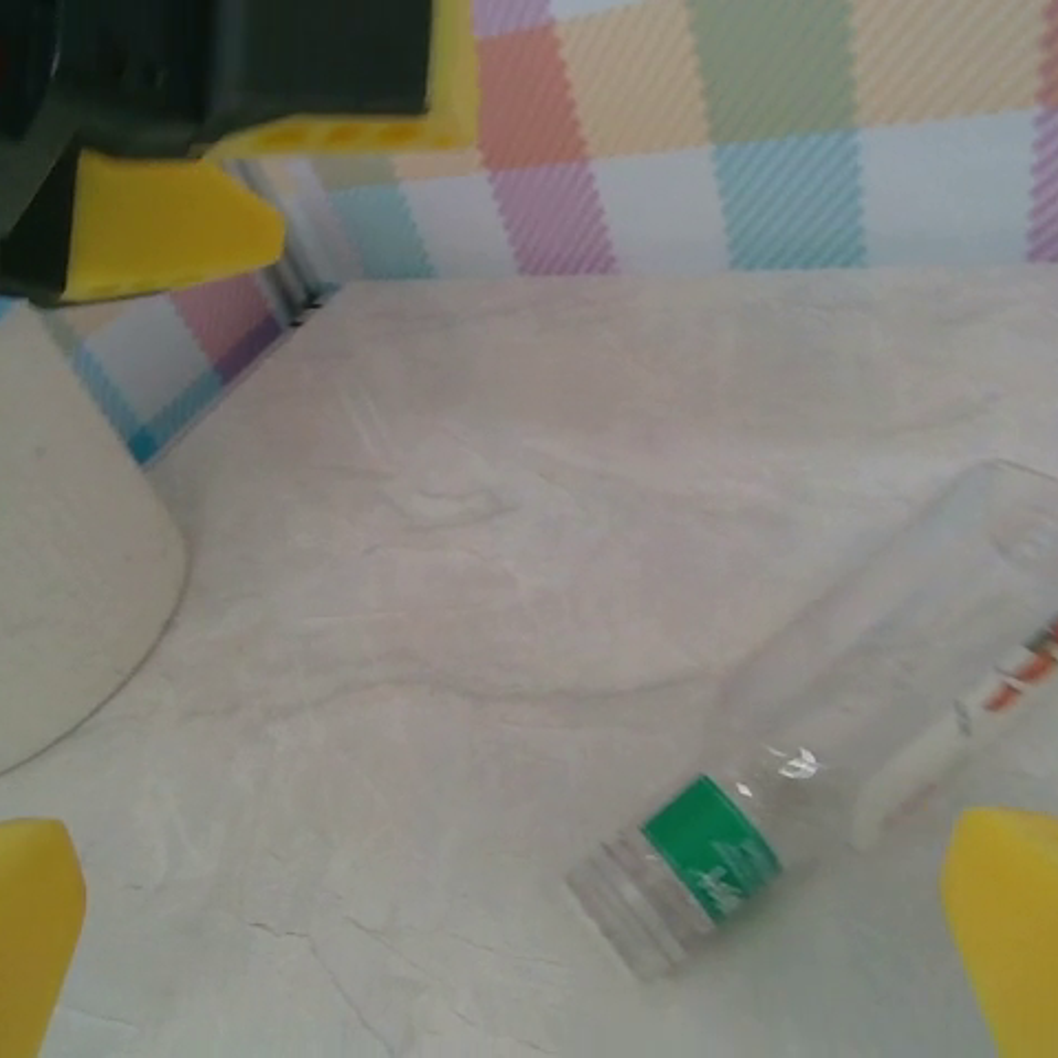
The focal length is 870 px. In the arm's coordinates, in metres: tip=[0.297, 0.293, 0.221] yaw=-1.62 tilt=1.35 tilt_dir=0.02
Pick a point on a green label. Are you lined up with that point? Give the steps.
Green label: pixel (704, 836)
Spot straight below the gripper: below the image
Offset right in the image ≈ 0.010 m
Offset up in the image ≈ 0.090 m
Image right, in the arm's axes = (cos(yaw), sin(yaw)) = (cos(-1.62), sin(-1.62)) = (-0.049, -0.999)
Image up, in the arm's axes = (-sin(yaw), cos(yaw)) = (0.999, -0.049)
Move = offset right × image right + offset up × image up = 0.010 × (-0.049, -0.999) + 0.090 × (0.999, -0.049) = (0.089, -0.014) m
New position = tip + move = (0.297, 0.293) + (0.089, -0.014) = (0.386, 0.279) m
Length of the move = √(0.089² + (-0.014)²) = 0.090 m
Lined up (within 0.02 m)? 0.090 ≥ 0.02, so no
